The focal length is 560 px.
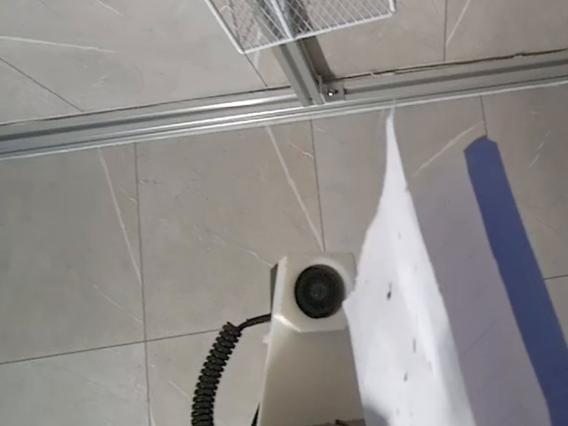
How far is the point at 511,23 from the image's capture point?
674mm

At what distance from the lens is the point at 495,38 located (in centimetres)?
70.8

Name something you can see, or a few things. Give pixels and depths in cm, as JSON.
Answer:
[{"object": "dark blue envelope", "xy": [519, 277], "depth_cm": 10.4}]

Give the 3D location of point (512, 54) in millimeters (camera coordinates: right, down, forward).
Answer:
(319, -211, 749)

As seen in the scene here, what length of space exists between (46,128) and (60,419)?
36.6 centimetres

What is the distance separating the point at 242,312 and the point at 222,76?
29.1cm

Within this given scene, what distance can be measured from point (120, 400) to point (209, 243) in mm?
218

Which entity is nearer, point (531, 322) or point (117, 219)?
point (531, 322)

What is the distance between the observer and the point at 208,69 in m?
0.78

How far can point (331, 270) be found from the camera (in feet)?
0.80

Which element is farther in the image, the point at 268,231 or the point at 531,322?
the point at 268,231

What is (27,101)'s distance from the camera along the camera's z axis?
0.86 metres

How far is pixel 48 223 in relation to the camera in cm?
90.7

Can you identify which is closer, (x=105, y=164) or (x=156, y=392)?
(x=156, y=392)

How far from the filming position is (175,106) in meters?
0.87

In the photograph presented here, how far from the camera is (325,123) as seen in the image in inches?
32.77

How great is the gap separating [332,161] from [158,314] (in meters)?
0.30

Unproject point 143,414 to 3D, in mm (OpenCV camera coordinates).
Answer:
(-168, 247, 813)
